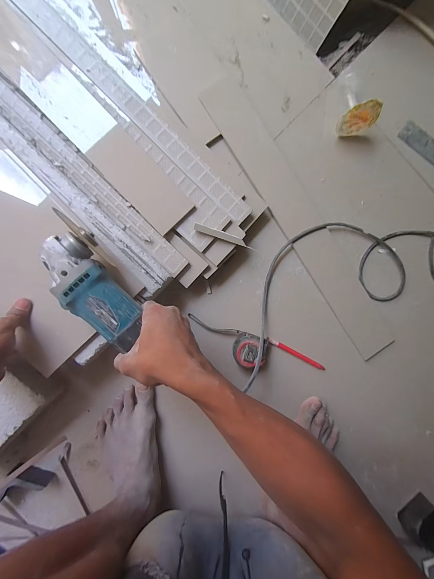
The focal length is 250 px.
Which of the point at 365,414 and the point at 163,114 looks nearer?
the point at 163,114

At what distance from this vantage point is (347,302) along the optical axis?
0.485 m

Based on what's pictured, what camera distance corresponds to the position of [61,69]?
403mm

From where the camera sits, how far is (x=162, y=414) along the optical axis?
19.28 inches

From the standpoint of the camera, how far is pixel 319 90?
1.566 feet

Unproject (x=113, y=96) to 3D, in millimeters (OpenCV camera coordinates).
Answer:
(-170, -320, 421)

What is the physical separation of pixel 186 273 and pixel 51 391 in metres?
0.330

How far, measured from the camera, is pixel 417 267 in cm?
48.6

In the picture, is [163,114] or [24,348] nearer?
[24,348]

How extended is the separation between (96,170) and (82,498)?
58.9 centimetres

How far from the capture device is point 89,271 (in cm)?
31.8

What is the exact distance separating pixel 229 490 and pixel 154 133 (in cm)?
68.7

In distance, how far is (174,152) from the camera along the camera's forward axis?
0.430 meters

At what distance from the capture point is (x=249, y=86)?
0.470 metres

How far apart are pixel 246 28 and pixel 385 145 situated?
344 mm

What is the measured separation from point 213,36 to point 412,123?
16.45 inches

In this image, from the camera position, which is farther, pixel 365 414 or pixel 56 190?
pixel 365 414

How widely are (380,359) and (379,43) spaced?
619 mm

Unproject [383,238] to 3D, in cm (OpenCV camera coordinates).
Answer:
(33.2, -10.2, 48.7)

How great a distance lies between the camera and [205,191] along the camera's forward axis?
43.1cm

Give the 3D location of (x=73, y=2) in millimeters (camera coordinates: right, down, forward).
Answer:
(-246, -490, 438)
